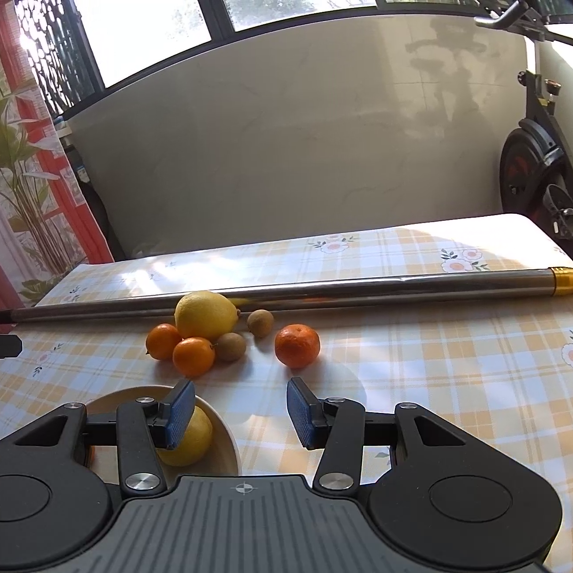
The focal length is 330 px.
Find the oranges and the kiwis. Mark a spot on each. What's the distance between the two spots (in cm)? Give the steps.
Oranges: pixel (297, 346), depth ≈ 26.8 cm
Kiwis: pixel (231, 346), depth ≈ 30.5 cm
Difference across the image ≈ 5.5 cm
Depth difference = 30.5 - 26.8 = 3.7 cm
Straight-line distance = √(difference across the image² + depth difference²) = √(5.5² + 3.7²) = 6.6 cm
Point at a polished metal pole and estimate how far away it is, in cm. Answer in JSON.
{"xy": [344, 289], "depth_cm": 31.3}
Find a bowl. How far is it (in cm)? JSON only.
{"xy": [227, 445], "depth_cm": 21.4}
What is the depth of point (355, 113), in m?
1.101
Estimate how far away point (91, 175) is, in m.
1.626
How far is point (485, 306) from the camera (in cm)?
25.8
